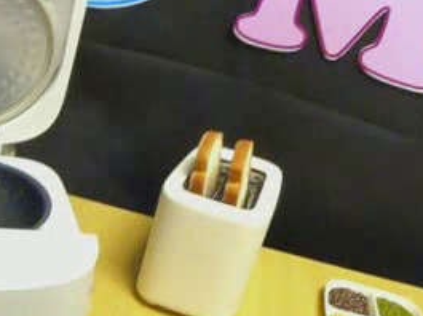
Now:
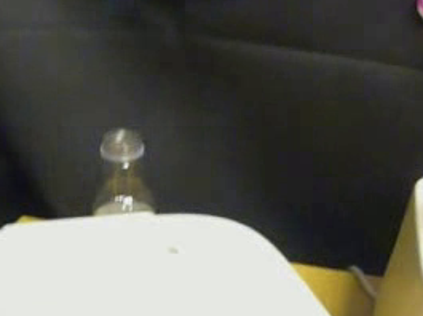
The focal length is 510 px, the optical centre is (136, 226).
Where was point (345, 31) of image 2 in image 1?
[178, 42]
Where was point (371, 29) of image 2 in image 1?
[197, 42]
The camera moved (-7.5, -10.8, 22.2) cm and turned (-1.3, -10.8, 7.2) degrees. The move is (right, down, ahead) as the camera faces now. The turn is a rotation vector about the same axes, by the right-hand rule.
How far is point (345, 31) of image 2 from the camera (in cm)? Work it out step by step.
Match in image 1: (178, 42)
Lens distortion: too large to triangulate
Depth by eye ≈ 47.9 cm
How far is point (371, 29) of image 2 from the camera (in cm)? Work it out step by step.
Match in image 1: (197, 42)
Lens distortion: too large to triangulate
Depth by eye ≈ 47.0 cm
